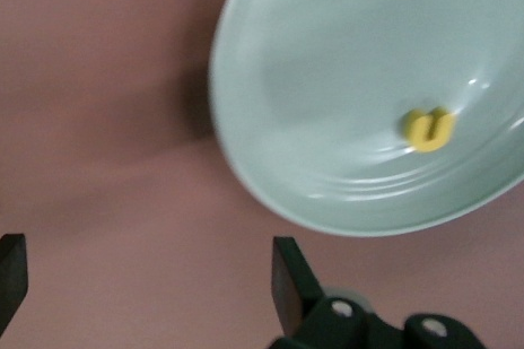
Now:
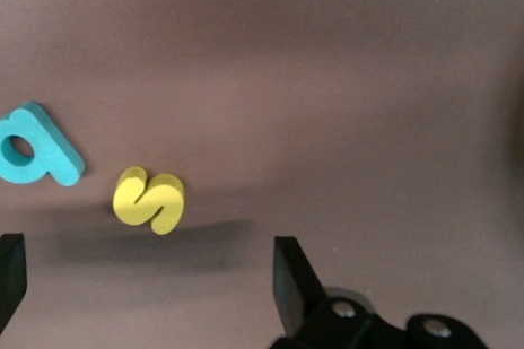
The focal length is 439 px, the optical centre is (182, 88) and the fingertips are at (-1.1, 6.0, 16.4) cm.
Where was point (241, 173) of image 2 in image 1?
[23, 179]
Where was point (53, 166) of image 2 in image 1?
out of view
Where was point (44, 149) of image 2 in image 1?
out of view
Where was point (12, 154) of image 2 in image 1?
out of view
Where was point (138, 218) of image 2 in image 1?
out of view
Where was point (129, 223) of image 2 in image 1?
out of view
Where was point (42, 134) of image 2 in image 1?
out of view
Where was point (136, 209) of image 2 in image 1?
out of view
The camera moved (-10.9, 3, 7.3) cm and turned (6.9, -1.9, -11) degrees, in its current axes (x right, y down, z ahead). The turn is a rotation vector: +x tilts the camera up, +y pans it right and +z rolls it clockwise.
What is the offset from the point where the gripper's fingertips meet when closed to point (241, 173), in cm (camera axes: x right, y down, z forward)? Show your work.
In image 1: (23, 179)
Lens distortion: small
Without the rotation = (23, 179) rotated by (-6.9, 1.9, 11) degrees = (15, 202)
Parallax in x = 15 − 241 = -226 px
Pixels from centre = 15 − 182 = -167 px
Depth = (focal length × move right − pixels from centre × move ahead) / parallax = (439 × (-10.9) − (-167) × 7.3) / (-226) = (-4785.1 − (-1219.1)) / (-226) = -3566 / (-226) = 15.8 cm
Right of the camera = (x − centre x) × depth / focal length = (241 − 182) × 15.8 / 439 = 2.1 cm
Down from the camera = (y − centre y) × depth / focal length = (173 − 88) × 15.8 / 439 = 3.1 cm
From the fingertips = (right, down, depth) − fingertips = (2.1, 3.1, 15.8) − (-1.1, 6.0, 16.4) = (3.2, -2.9, -0.6) cm
If I closed now, would that point be between the fingertips? no
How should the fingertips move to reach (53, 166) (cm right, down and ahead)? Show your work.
In image 1: out of view, so can't triangulate
Depth by eye ≈ 14.8 cm
Right of the camera = (x − centre x) × depth / focal length = (53 − 182) × 14.8 / 439 = -4.3 cm
Down from the camera = (y − centre y) × depth / focal length = (166 − 88) × 14.8 / 439 = 2.6 cm
From the fingertips = (right, down, depth) − fingertips = (-4.3, 2.6, 14.8) − (-1.1, 6.0, 16.4) = (-3.2, -3.4, -1.6) cm
If I closed now, would that point be between the fingertips? no
